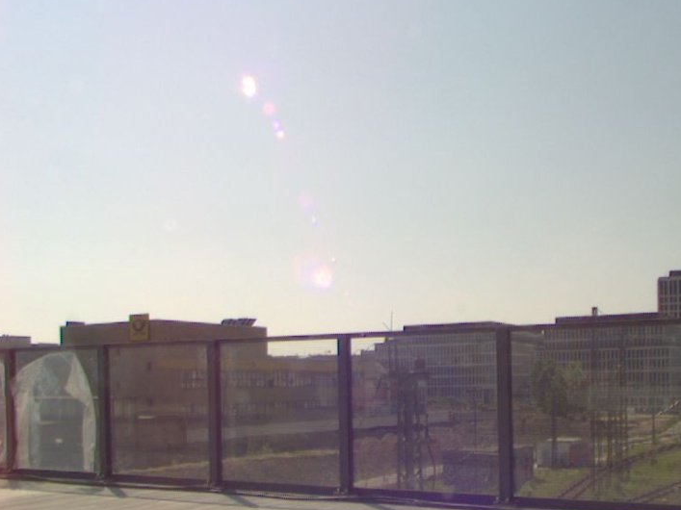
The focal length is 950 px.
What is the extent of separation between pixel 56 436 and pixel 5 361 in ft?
5.08

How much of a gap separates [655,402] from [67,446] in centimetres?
839

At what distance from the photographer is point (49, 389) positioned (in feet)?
45.4

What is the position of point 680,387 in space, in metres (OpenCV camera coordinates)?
(3.25, 1.20, 8.80)

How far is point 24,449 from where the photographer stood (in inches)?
545

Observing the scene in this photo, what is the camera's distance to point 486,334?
9957mm

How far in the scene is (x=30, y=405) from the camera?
45.7 feet

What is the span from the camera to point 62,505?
409 inches

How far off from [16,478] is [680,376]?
30.4 ft

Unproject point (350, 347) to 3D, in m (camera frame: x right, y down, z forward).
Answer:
(0.11, 1.03, 10.82)

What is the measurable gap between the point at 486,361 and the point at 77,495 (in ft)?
17.2

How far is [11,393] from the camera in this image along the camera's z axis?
46.3 feet

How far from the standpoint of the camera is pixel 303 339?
36.9 ft

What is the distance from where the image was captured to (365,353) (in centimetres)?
1053

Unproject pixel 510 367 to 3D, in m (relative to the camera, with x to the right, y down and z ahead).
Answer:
(1.77, 1.12, 9.70)

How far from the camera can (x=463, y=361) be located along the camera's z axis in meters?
10.1

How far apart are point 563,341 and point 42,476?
25.1 feet
